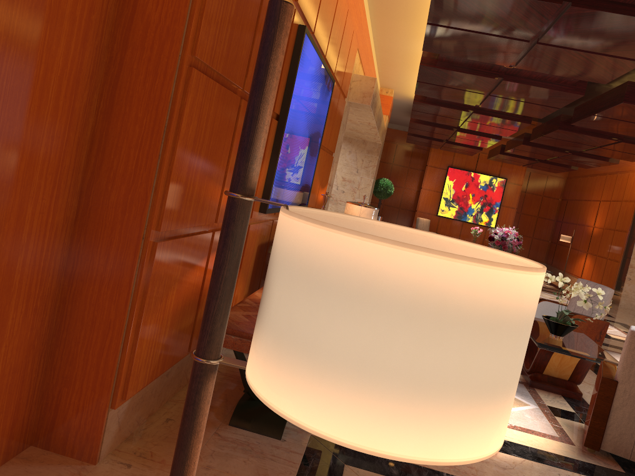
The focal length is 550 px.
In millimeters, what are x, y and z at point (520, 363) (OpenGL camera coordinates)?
(204, -126, -562)

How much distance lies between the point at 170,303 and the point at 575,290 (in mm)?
3844

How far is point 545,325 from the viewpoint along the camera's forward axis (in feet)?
19.2

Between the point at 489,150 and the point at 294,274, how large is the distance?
19155 mm

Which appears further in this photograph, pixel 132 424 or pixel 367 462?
pixel 367 462

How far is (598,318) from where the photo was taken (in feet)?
17.7

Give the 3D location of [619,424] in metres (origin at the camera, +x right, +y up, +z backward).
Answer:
(2.07, -1.28, -3.86)

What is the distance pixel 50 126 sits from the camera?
2.15 metres

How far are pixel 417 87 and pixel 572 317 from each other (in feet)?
14.4

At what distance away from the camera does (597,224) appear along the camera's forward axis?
16.3m

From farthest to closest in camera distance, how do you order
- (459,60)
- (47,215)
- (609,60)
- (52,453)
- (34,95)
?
(459,60)
(609,60)
(52,453)
(47,215)
(34,95)

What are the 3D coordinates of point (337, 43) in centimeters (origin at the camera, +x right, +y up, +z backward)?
(21, 213, -596)

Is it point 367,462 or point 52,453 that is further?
point 367,462

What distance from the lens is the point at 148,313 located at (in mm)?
2595

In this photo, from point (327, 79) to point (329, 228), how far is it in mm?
5339

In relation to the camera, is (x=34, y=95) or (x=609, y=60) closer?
(x=34, y=95)

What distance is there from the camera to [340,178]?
14.6 m

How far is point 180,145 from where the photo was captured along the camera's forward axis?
2.50 meters

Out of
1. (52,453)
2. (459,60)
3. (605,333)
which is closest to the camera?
(52,453)

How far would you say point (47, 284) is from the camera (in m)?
2.40

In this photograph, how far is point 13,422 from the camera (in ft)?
7.88

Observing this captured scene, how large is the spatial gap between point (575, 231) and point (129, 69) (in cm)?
1821

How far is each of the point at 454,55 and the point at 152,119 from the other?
16.8 feet
